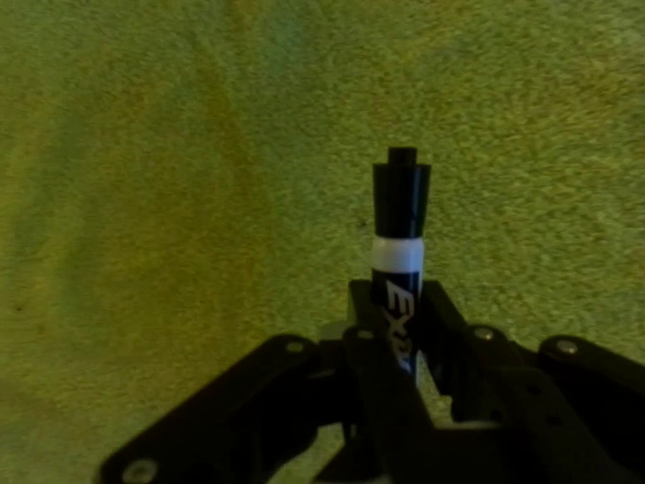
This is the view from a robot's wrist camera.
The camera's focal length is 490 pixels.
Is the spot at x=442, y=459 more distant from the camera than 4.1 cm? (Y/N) Y.
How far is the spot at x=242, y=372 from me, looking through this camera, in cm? 11 cm.
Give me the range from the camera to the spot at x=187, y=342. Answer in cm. 23 cm.
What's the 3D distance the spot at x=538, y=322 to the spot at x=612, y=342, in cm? 3 cm.
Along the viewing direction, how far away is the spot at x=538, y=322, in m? 0.20 m.
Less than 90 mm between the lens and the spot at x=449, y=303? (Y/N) N.
